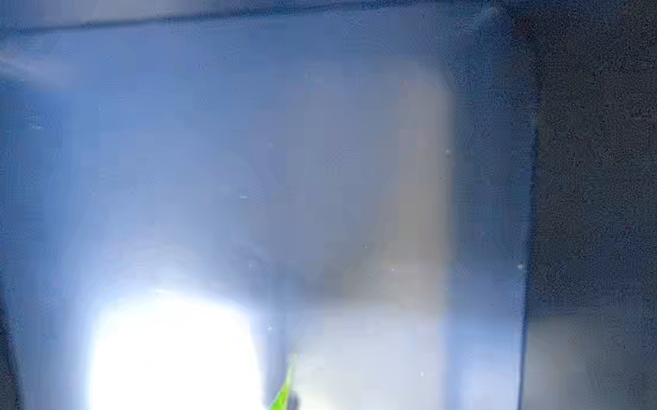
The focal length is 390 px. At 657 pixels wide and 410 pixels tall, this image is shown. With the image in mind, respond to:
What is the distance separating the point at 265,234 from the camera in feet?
0.451

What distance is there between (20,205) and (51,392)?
2.65 inches

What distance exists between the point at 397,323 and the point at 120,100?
122 millimetres

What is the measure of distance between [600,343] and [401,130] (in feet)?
0.264

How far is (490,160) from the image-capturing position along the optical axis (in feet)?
0.484

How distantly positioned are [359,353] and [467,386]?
0.043 metres

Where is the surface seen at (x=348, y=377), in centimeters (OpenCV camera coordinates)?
(0.7, 6.1, 14.5)

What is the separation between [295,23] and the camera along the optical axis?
13.6 cm

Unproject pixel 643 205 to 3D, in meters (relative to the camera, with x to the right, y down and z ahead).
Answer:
(0.071, 0.001, 0.106)

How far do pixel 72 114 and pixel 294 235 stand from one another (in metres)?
0.085

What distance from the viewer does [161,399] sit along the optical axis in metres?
0.134

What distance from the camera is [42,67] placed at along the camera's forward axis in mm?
122

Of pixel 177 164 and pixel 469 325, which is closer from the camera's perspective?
pixel 177 164

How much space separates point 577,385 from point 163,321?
133 millimetres

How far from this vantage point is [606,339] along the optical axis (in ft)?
0.381

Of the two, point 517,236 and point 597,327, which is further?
point 517,236

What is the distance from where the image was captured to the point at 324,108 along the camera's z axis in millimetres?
140

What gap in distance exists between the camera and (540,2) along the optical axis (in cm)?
13.4

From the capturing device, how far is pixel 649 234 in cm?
10.5

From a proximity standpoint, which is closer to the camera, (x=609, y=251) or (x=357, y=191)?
(x=609, y=251)

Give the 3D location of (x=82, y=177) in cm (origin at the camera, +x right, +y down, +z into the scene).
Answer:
(-8.5, -0.9, 12.6)
